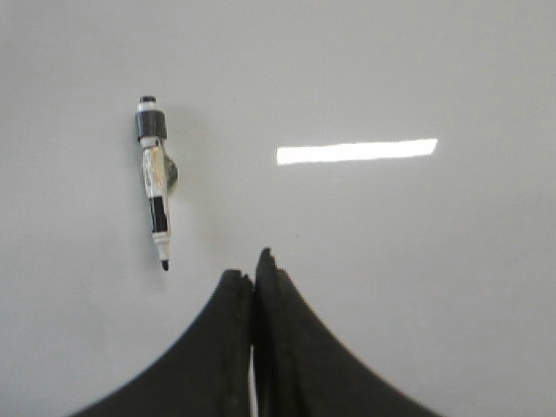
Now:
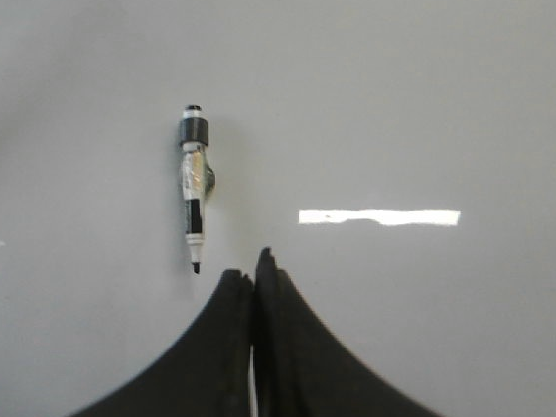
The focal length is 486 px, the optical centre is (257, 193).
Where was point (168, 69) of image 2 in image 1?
[119, 56]
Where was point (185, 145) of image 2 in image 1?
[143, 140]
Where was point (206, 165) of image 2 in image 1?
[166, 158]
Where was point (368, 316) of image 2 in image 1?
[335, 299]
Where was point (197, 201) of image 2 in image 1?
[160, 198]
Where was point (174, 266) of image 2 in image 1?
[143, 263]
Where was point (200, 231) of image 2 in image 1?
[165, 229]
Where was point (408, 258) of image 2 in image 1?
[373, 241]
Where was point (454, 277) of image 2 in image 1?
[417, 257]
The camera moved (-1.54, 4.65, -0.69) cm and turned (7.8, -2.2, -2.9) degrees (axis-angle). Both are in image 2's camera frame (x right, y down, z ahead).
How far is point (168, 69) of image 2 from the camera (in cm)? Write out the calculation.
Same point in image 1: (119, 56)
Lens distortion: small
Without the rotation = (119, 56) rotated by (-7.8, 2.2, 2.9) degrees = (148, 120)
Parallax in y = 120 - 69 = 51 px
Pixels from centre = 120 - 193 = -73 px
Depth = (focal length × move down - pixels from centre × move ahead) / parallax = (486 × 4.65 - (-73) × (-0.69)) / 51 = (2259.9 - 50.37) / 51 = 2209.53 / 51 = 43.3 cm
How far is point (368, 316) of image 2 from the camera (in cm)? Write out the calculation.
Same point in image 1: (335, 299)
Lens distortion: small
Without the rotation = (335, 299) rotated by (-7.8, 2.2, 2.9) degrees = (350, 376)
Parallax in y = 376 - 316 = 60 px
Pixels from centre = 376 - 193 = 183 px
Depth = (focal length × move down - pixels from centre × move ahead) / parallax = (486 × 4.65 - 183 × (-0.69)) / 60 = (2259.9 - (-126.27)) / 60 = 2386.17 / 60 = 39.8 cm
